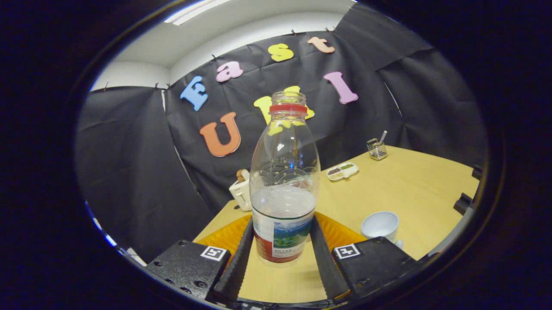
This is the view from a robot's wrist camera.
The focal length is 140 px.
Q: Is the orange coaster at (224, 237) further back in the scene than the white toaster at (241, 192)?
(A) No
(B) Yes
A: A
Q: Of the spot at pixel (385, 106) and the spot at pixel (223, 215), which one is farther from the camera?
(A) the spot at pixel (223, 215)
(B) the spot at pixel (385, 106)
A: B
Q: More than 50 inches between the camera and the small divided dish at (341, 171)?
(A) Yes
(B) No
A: B
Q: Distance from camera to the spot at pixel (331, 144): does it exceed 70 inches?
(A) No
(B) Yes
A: A
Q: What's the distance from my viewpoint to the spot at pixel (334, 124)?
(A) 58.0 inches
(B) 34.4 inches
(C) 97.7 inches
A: B
